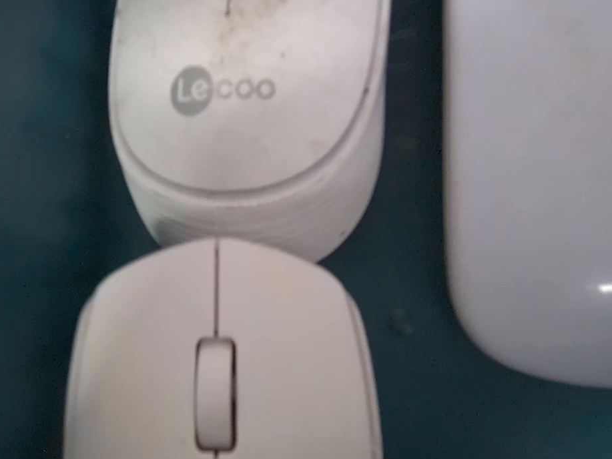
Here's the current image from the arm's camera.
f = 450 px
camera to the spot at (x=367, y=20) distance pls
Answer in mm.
Roughly 93 millimetres.

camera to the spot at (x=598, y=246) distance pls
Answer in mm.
Roughly 83 millimetres.

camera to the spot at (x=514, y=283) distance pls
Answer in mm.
Roughly 86 millimetres.

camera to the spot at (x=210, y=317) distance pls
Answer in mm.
Roughly 85 millimetres.

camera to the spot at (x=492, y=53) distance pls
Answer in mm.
Roughly 82 millimetres.

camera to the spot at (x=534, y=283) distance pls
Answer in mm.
Roughly 86 millimetres.

